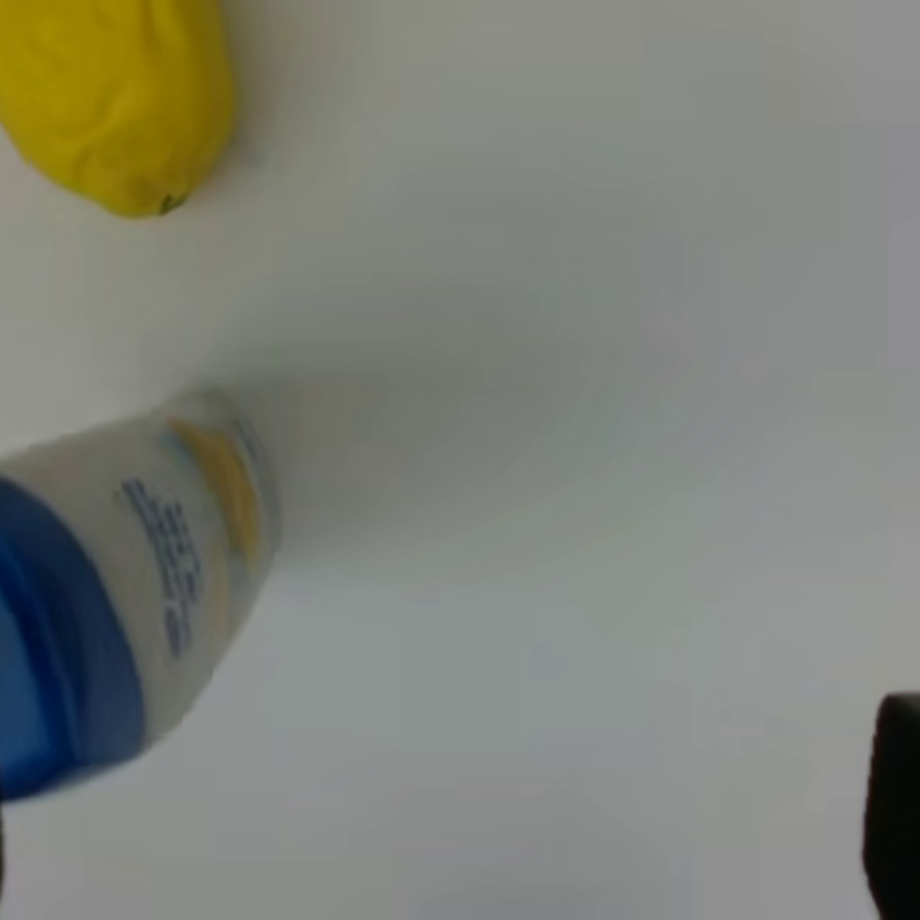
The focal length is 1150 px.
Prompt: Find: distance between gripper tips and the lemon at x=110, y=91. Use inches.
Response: 7.7 inches

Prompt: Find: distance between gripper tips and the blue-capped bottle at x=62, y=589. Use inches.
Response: 2.8 inches

